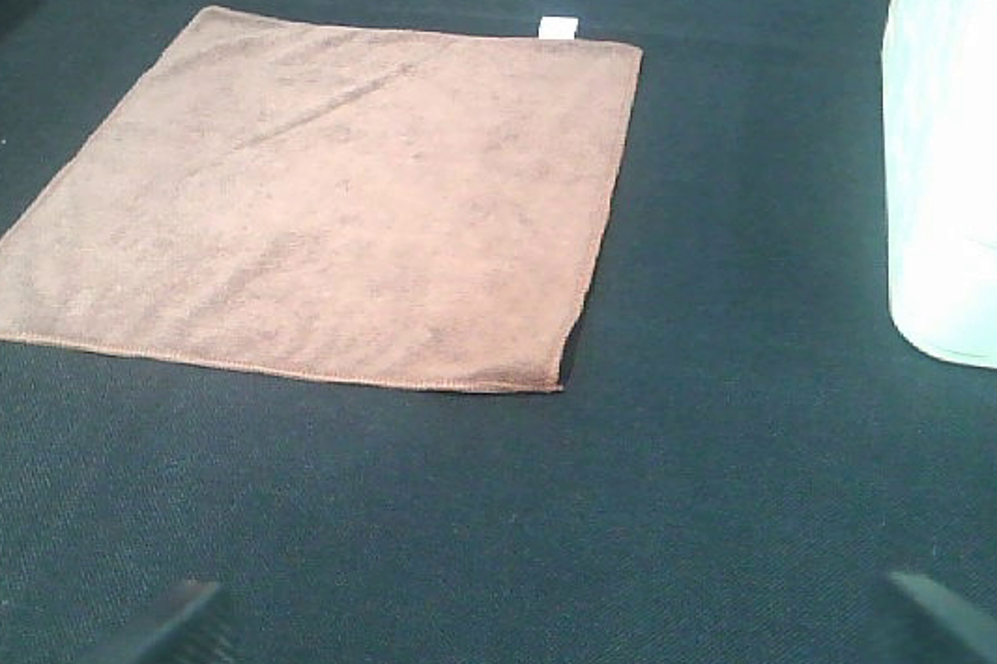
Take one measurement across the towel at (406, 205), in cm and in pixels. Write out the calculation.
True size ≈ 33.2 cm
Opposite edges: (57, 175), (605, 223)
Apparent size = √((605 − 57)² + (223 − 175)²) = 550 px
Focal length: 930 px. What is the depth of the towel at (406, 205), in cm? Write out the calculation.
Distance from the camera = focal length × true size / apparent size = 930 × 33.2 / 550 = 56.1 cm
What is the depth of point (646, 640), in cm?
38.3
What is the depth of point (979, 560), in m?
0.405
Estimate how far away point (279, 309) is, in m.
0.501
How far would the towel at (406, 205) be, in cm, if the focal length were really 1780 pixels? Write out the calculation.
Distance from the camera = focal length × true size / apparent size = 1780 × 33.2 / 550 = 107.4 cm
